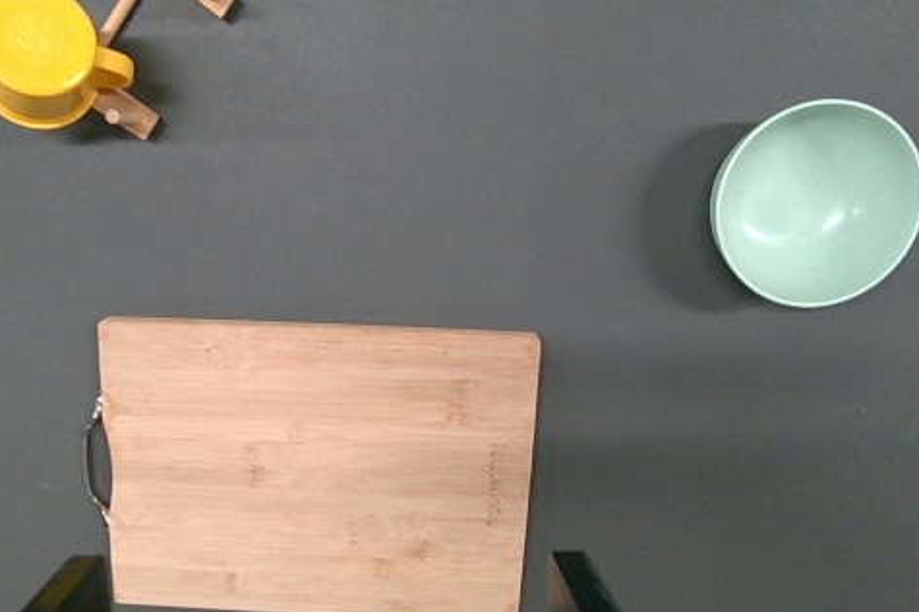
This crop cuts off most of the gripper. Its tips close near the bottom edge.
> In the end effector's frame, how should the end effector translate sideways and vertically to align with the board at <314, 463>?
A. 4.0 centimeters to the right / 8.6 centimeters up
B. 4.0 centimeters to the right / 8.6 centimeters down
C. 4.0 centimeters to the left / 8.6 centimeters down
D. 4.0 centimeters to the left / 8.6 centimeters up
C. 4.0 centimeters to the left / 8.6 centimeters down
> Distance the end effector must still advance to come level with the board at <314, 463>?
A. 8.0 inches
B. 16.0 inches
B. 16.0 inches
